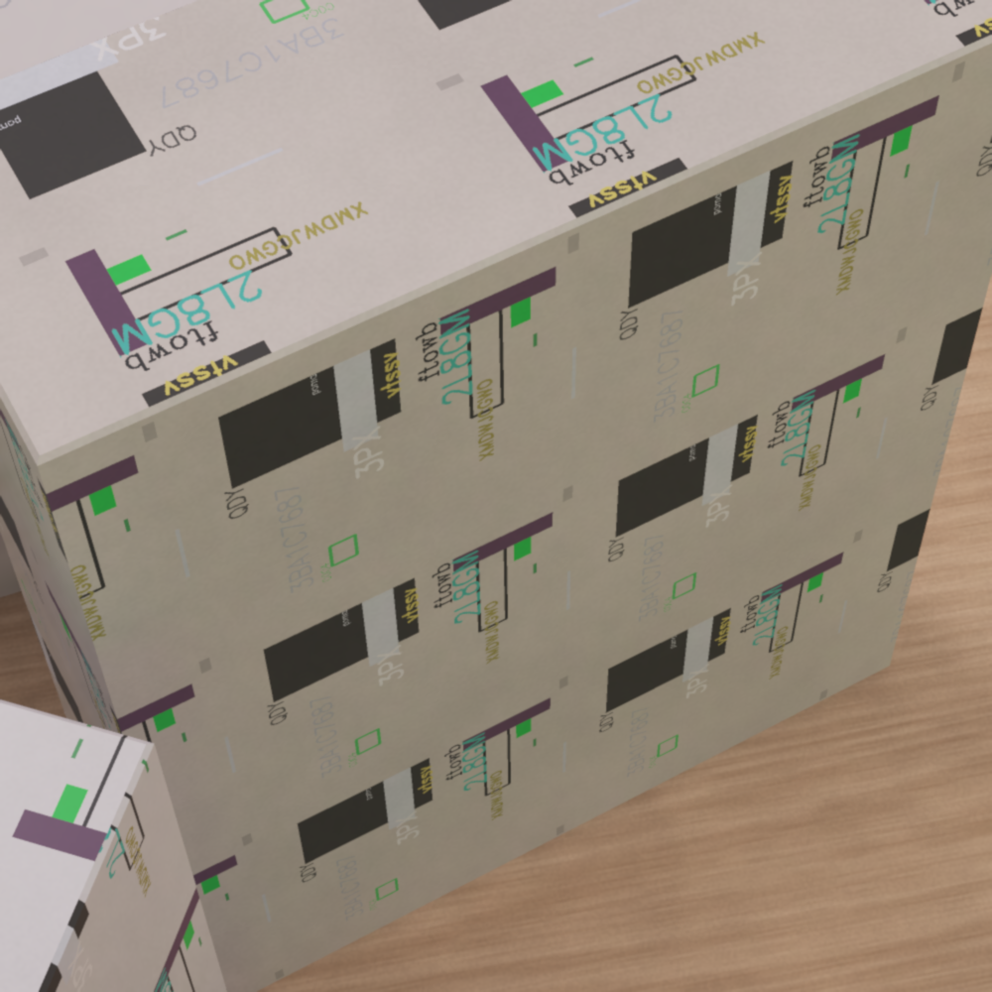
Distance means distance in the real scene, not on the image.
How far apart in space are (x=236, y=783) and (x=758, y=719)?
0.450ft

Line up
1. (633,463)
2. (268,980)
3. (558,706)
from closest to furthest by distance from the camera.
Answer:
(633,463), (558,706), (268,980)

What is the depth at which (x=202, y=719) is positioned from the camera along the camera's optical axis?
381mm

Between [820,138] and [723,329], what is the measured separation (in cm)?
3.9

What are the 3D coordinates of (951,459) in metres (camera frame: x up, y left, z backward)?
(0.008, -0.103, -0.543)

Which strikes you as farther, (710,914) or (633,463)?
(710,914)

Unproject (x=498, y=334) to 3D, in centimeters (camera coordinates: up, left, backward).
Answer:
(2.3, 0.0, -33.9)

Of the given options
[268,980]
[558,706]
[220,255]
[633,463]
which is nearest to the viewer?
[220,255]

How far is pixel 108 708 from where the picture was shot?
375mm

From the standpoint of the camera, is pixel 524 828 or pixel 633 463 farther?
pixel 524 828

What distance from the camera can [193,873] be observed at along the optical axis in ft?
1.384

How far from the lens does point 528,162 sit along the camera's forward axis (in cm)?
33.3

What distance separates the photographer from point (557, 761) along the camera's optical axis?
1.523ft

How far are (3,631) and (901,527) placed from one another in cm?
19.5

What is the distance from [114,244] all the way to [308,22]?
0.155 ft

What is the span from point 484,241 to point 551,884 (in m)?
0.199

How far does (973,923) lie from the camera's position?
48.4 cm

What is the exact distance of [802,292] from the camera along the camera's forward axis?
37.3 centimetres

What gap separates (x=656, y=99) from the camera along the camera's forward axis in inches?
13.35

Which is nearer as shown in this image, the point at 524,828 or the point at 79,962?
the point at 79,962

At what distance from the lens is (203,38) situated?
347mm

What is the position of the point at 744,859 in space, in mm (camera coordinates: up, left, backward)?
(-74, -51, -492)

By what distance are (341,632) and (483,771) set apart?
78 millimetres
